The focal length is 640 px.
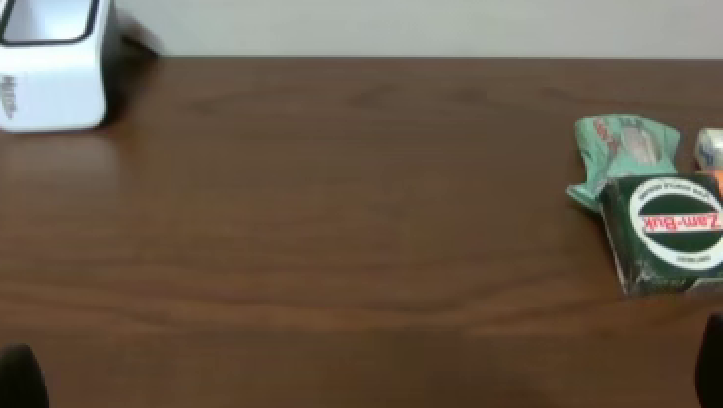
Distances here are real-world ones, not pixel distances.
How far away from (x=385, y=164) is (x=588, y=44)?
274 millimetres

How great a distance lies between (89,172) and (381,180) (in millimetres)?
202

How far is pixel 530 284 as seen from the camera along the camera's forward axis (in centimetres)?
35.7

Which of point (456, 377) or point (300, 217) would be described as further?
point (300, 217)

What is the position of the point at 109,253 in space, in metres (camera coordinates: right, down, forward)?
(-0.147, 0.028, 0.374)

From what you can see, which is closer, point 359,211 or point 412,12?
point 359,211

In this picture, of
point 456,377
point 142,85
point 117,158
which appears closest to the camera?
point 456,377

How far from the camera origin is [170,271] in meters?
0.362

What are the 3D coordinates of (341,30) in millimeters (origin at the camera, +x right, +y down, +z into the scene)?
(-19, -162, 588)

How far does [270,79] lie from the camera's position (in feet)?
1.848

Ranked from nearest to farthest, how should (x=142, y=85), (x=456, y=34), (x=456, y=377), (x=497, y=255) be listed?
(x=456, y=377) < (x=497, y=255) < (x=142, y=85) < (x=456, y=34)

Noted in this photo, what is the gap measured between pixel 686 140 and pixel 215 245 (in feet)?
1.175

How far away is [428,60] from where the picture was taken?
0.603 meters

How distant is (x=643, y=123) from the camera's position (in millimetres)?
440

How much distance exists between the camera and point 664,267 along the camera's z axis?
13.18 inches

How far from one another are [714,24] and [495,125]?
0.854ft

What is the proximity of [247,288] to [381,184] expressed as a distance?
0.127m

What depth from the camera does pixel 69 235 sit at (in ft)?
1.263

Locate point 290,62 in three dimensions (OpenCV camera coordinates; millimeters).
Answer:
(-67, -134, 596)

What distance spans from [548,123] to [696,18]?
21.1 centimetres

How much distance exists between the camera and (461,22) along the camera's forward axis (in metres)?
0.584

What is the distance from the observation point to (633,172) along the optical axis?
389mm

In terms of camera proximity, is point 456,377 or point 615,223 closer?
point 456,377
